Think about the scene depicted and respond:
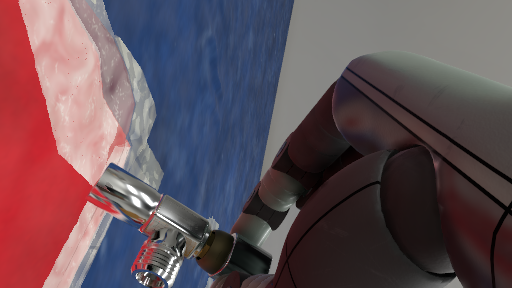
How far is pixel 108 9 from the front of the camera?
0.308m

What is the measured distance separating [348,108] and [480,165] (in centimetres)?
5.8

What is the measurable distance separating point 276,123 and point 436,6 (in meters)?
0.738

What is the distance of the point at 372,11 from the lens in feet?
5.021

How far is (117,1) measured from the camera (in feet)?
1.047

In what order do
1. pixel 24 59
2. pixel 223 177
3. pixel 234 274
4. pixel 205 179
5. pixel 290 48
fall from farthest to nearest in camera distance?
pixel 290 48 → pixel 223 177 → pixel 205 179 → pixel 24 59 → pixel 234 274

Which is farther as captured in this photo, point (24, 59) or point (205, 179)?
point (205, 179)

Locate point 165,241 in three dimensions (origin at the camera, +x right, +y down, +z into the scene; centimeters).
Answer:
(-3.8, 4.1, 17.7)

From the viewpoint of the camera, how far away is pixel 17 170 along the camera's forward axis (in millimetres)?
229

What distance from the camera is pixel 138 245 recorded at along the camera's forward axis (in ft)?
1.376

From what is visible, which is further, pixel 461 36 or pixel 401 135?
pixel 461 36

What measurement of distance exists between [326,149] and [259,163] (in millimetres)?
1034

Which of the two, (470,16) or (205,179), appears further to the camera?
(470,16)

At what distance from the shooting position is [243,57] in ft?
2.607

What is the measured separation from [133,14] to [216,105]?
0.287 metres

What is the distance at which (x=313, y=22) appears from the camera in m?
1.531

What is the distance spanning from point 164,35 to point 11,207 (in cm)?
23.9

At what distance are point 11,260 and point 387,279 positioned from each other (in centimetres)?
22.0

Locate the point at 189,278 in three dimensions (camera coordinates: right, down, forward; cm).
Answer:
(-9.8, 19.9, 62.4)

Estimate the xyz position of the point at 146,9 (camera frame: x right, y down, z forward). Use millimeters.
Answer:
(-96, -118, 368)

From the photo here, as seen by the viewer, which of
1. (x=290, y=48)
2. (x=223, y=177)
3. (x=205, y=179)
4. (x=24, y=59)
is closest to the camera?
(x=24, y=59)

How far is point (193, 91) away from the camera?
0.527 m

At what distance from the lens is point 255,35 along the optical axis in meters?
0.885
